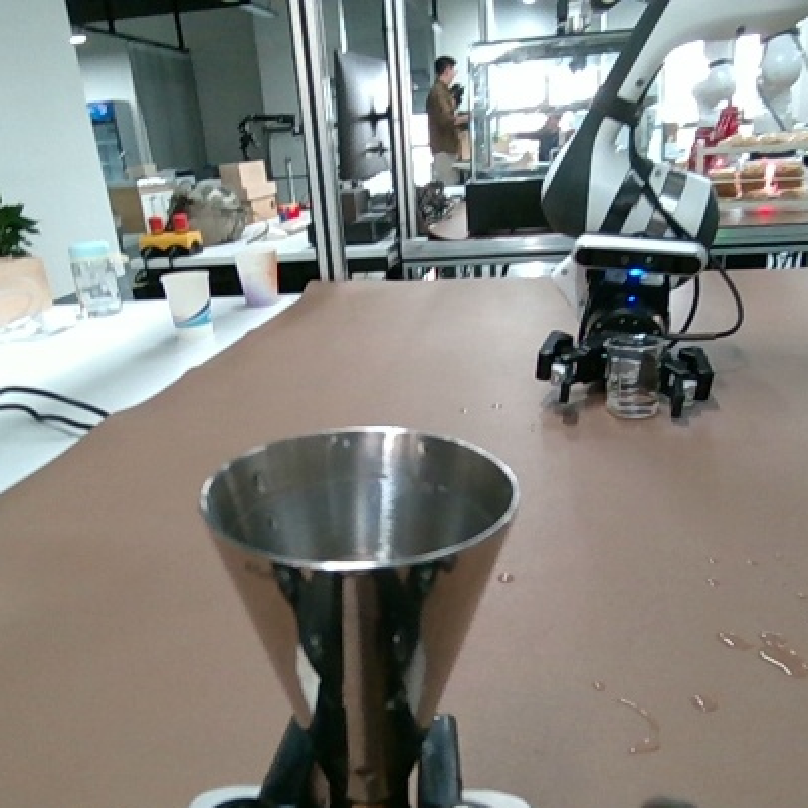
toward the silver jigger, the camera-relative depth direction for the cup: closer
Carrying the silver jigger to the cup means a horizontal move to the right in the frame.
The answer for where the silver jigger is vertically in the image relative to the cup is down.
